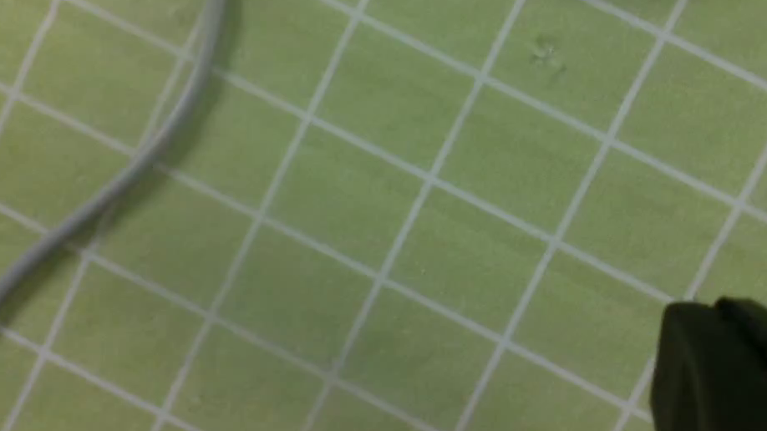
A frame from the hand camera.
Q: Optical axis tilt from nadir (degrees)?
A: 10 degrees.
